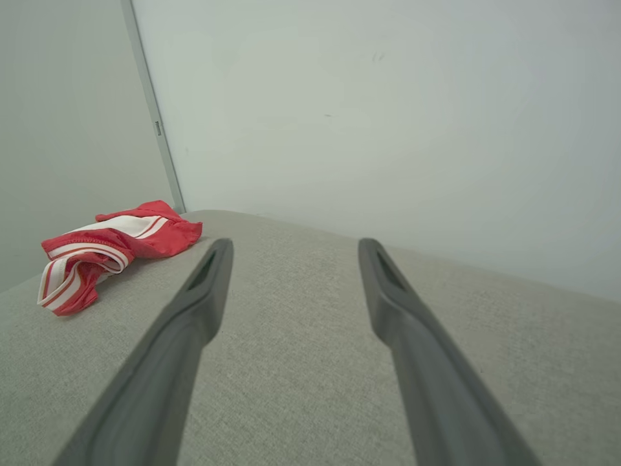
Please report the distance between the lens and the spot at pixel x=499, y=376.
9.5 in

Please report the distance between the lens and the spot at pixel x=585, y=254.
18.8 in

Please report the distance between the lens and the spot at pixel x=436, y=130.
20.8 in

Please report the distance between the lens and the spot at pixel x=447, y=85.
19.5 in

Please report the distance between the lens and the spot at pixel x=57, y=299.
13.2 in

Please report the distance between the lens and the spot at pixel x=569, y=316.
11.9 in

